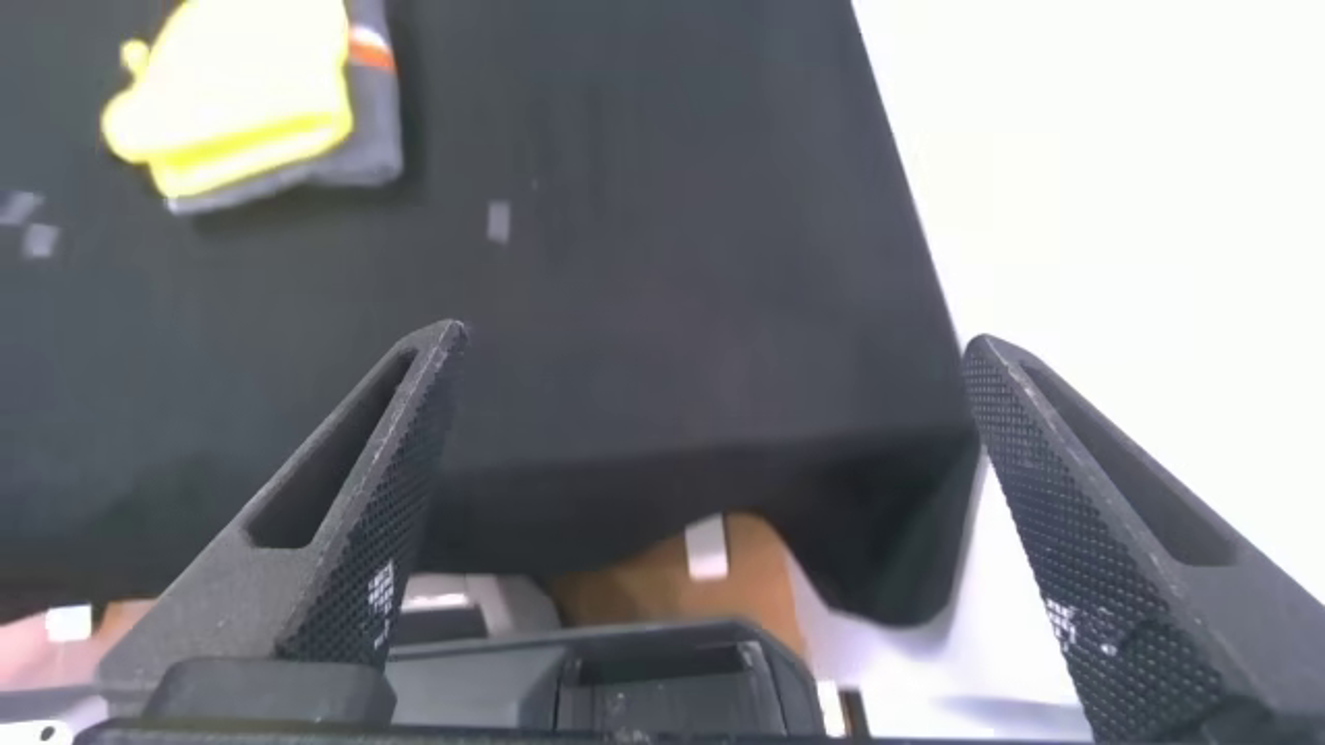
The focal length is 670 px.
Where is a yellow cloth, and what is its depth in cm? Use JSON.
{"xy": [232, 106], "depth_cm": 41.6}
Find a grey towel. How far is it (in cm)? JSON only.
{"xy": [365, 162], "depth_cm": 45.1}
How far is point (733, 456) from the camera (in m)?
0.403
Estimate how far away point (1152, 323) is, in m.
0.414
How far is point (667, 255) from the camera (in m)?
0.455
